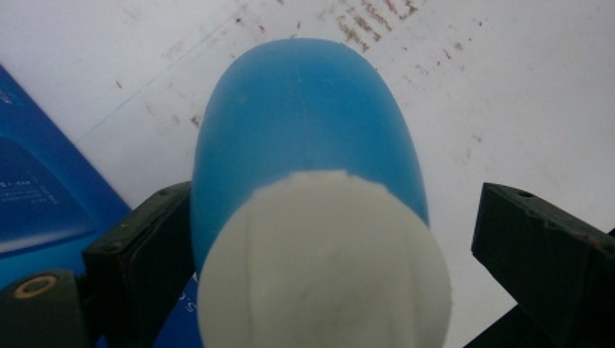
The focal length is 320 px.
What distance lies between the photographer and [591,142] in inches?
9.26

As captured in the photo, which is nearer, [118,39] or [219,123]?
[219,123]

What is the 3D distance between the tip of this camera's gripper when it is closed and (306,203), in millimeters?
75

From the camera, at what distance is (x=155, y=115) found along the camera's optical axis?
0.722 ft

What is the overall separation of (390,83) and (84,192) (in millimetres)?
213

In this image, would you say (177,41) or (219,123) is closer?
(219,123)

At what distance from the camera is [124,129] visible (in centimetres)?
22.0

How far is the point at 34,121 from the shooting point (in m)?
0.197

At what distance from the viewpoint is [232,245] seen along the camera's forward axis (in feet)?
0.127

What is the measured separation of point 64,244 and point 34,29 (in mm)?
163

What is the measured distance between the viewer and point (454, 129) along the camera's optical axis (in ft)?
0.757

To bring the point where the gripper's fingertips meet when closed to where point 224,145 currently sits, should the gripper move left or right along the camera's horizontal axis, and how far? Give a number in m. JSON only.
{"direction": "left", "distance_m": 0.025}

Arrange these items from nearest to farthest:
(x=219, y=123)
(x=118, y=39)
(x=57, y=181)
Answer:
(x=219, y=123)
(x=57, y=181)
(x=118, y=39)

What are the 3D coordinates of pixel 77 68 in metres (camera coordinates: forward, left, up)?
(0.216, 0.160, 0.073)

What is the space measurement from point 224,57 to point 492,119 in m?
0.200

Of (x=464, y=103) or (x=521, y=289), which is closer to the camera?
(x=521, y=289)

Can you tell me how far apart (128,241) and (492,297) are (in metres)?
0.263

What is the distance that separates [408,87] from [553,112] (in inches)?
4.40

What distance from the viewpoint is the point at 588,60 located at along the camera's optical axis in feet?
0.759

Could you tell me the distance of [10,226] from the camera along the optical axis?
0.132 m

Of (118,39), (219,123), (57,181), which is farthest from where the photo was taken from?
(118,39)

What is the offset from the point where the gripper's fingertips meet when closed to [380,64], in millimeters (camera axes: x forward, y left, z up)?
(112, -43, 86)

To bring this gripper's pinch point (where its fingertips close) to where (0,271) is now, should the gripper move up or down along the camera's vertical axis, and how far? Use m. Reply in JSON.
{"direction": "down", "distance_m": 0.029}

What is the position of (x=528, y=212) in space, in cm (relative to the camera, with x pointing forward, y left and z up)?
(7.7, -5.4, -0.9)

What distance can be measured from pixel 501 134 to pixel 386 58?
0.102 meters

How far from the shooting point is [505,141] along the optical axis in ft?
0.764

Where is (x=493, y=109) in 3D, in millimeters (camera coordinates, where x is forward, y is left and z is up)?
(231, -137, 48)
